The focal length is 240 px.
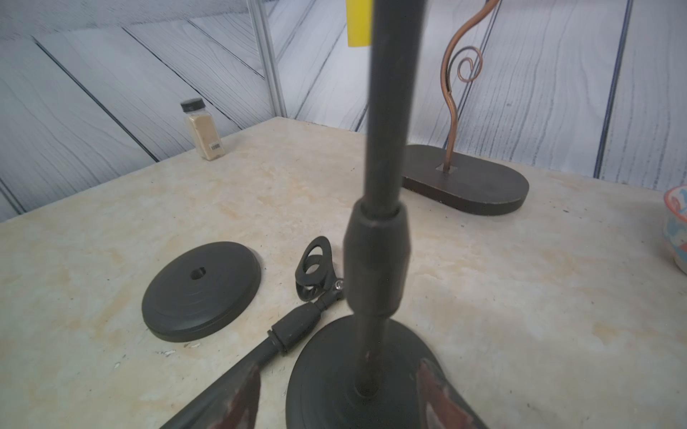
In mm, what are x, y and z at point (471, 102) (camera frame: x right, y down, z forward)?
(245, -217, 446)

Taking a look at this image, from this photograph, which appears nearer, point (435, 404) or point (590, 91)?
point (435, 404)

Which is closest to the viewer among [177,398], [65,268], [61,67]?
[177,398]

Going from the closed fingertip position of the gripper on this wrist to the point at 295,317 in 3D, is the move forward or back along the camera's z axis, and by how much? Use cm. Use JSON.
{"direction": "forward", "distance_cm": 10.5}

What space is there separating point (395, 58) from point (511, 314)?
0.766ft

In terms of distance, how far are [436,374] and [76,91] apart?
2.158ft

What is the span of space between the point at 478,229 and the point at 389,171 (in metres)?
0.28

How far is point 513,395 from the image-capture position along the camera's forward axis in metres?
0.17

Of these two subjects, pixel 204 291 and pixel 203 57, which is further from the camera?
pixel 203 57

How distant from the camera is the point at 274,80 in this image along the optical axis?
0.68 metres

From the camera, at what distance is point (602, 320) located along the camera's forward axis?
199 millimetres

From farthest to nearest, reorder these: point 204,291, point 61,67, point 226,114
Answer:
point 226,114
point 61,67
point 204,291

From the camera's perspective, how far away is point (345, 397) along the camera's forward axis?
0.16m

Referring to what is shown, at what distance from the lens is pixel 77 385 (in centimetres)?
19.1

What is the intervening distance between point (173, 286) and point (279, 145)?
38.4cm

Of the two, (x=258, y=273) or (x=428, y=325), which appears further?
(x=258, y=273)

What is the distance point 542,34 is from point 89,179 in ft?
2.65

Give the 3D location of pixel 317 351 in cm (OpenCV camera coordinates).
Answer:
(-1.6, 8.6, 18.1)

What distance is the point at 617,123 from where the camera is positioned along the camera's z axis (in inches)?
13.47

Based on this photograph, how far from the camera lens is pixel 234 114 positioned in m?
0.65

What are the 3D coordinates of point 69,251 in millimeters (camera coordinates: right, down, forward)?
(-355, 27, 316)

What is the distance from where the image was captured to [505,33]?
14.80 inches

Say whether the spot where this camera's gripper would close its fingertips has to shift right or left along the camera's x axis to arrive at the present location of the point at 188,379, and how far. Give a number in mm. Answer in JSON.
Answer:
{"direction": "left", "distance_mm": 119}

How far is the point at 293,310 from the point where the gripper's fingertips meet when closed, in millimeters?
119

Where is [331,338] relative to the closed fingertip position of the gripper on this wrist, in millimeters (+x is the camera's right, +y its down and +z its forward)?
(-7, 29, 93)

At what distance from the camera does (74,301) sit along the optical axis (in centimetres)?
25.5

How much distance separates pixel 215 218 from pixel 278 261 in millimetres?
138
